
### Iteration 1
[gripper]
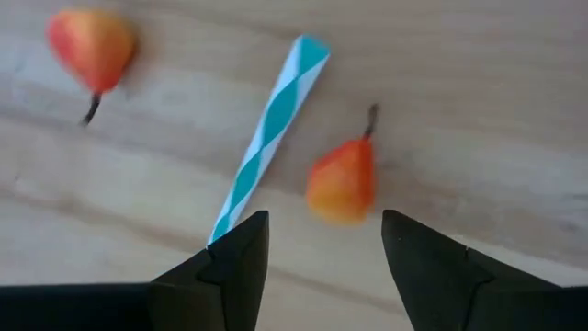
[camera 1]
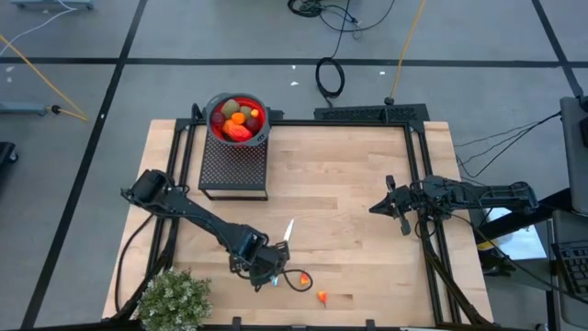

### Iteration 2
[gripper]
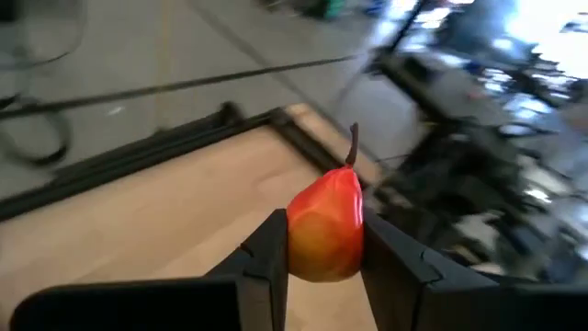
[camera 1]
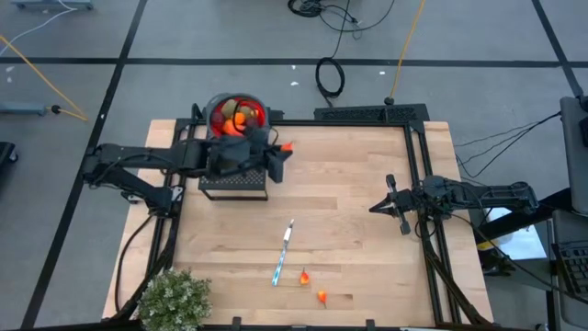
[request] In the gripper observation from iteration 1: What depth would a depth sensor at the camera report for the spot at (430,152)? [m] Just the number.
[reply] 0.125
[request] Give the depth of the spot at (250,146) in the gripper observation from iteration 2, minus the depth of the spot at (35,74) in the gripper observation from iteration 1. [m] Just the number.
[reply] 0.485
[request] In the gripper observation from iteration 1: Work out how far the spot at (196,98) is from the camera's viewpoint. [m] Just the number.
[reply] 0.141
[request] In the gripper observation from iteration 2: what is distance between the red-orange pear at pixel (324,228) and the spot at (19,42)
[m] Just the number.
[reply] 2.511
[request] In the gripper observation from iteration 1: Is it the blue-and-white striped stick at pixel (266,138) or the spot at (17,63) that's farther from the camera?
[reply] spot at (17,63)
